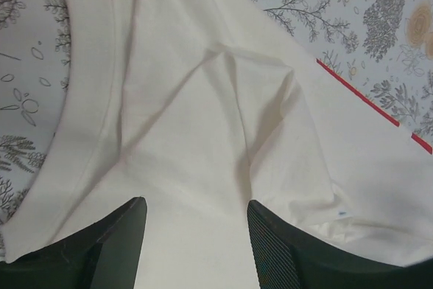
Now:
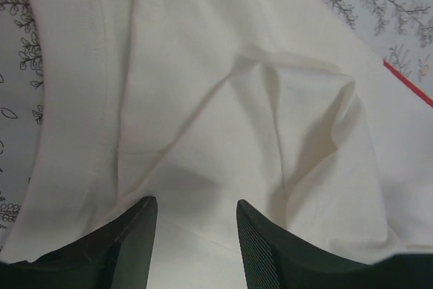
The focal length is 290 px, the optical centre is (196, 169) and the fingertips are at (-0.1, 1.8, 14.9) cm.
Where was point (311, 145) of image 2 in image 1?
[265, 120]
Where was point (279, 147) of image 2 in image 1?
[241, 120]
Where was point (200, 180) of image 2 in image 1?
[183, 144]
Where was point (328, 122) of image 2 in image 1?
[277, 101]
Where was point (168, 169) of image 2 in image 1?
[158, 133]
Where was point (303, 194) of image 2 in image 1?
[261, 159]
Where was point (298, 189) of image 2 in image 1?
[258, 155]
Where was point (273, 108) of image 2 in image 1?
[234, 88]
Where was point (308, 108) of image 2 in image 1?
[261, 89]
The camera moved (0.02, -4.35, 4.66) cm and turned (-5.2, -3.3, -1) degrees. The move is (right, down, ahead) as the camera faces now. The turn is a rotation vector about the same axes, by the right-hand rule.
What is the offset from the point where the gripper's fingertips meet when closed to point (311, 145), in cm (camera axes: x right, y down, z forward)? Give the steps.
In image 1: (265, 120)
Lens distortion: small
Corrected for the turn = (265, 120) rotated by (5.2, 3.3, 1) degrees = (286, 93)
Disparity in y = 93 − 145 = -52 px
Pixels from centre = 93 − 169 = -76 px
Depth = (focal length × move down − pixels from centre × move ahead) / disparity = (290 × (-4.35) − (-76) × 4.66) / (-52) = (-1261.5 − (-354.16)) / (-52) = -907.34 / (-52) = 17.4 cm
Right of the camera = (x − centre x) × depth / focal length = (311 − 196) × 17.4 / 290 = 6.9 cm
Down from the camera = (y − centre y) × depth / focal length = (145 − 169) × 17.4 / 290 = -1.4 cm
Offset = (right, down, depth) − fingertips = (6.9, -1.4, 17.4) − (-0.1, 1.8, 14.9) = (7.0, -3.2, 2.5) cm
Between the fingers? no
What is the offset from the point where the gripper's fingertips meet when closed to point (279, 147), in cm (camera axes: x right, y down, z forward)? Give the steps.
In image 1: (241, 120)
Lens distortion: small
Corrected for the turn = (241, 120) rotated by (5.2, 3.3, 1) degrees = (260, 93)
Disparity in y = 93 − 147 = -54 px
Pixels from centre = 93 − 169 = -76 px
Depth = (focal length × move down − pixels from centre × move ahead) / disparity = (290 × (-4.35) − (-76) × 4.66) / (-54) = (-1261.5 − (-354.16)) / (-54) = -907.34 / (-54) = 16.8 cm
Right of the camera = (x − centre x) × depth / focal length = (279 − 196) × 16.8 / 290 = 4.8 cm
Down from the camera = (y − centre y) × depth / focal length = (147 − 169) × 16.8 / 290 = -1.3 cm
Offset = (right, down, depth) − fingertips = (4.8, -1.3, 16.8) − (-0.1, 1.8, 14.9) = (4.9, -3.1, 1.9) cm
Between the fingers? no
